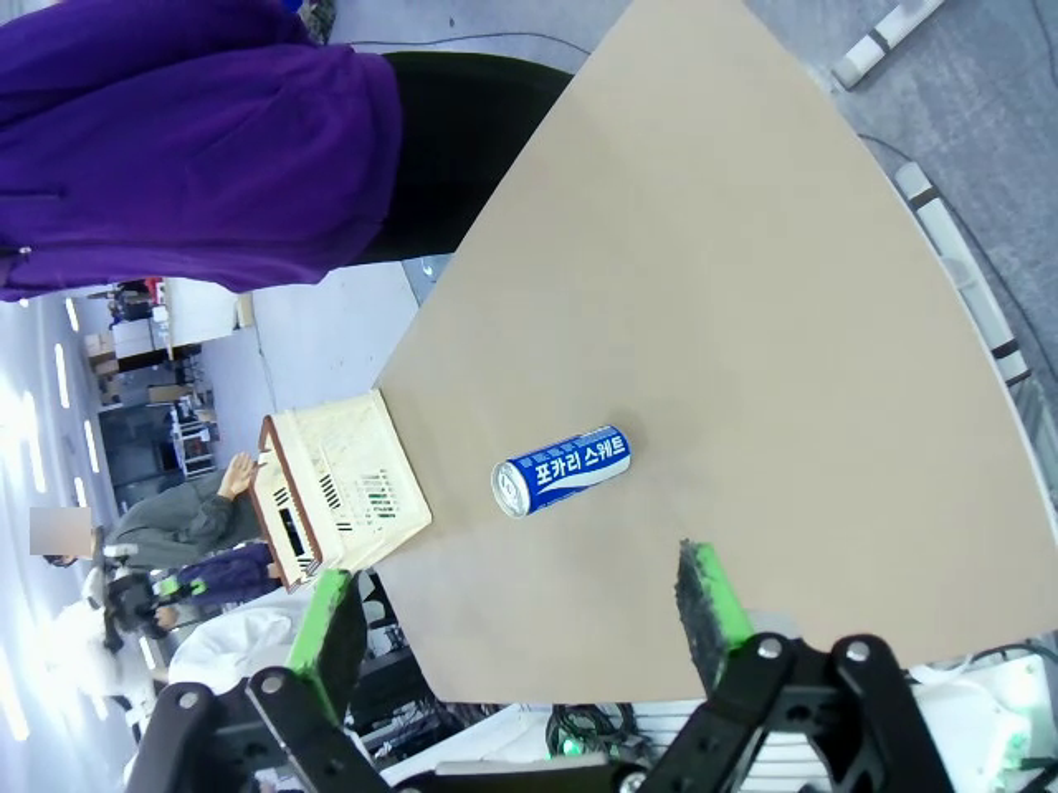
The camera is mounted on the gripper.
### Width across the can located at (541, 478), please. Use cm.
~4.9 cm

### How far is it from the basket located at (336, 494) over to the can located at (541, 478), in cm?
~50.2 cm

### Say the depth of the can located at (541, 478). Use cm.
~50.8 cm

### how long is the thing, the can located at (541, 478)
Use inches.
~5.5 in

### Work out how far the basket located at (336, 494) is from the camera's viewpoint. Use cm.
~89.2 cm

